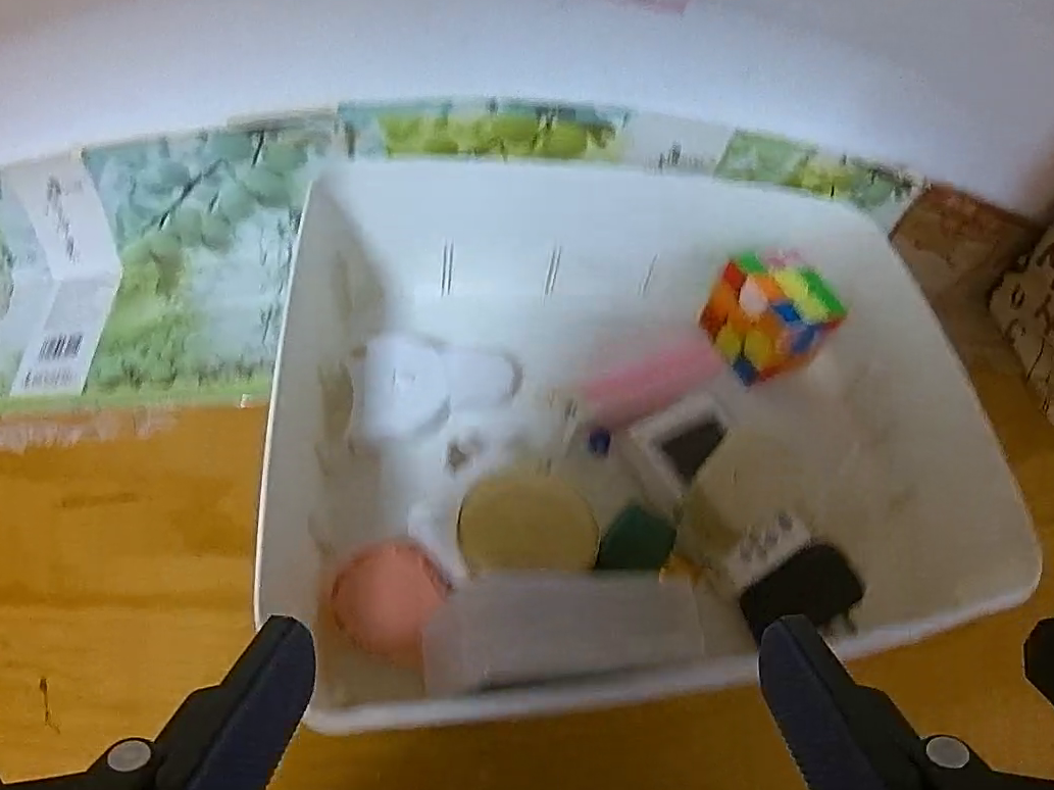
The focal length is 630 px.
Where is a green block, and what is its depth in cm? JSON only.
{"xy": [636, 538], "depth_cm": 24.1}
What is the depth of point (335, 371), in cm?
29.2
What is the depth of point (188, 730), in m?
0.073
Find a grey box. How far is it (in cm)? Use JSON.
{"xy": [564, 630], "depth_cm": 18.5}
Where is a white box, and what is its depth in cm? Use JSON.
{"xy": [375, 241], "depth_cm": 30.6}
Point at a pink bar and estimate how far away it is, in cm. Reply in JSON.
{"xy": [646, 375], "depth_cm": 30.2}
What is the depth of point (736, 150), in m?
0.317
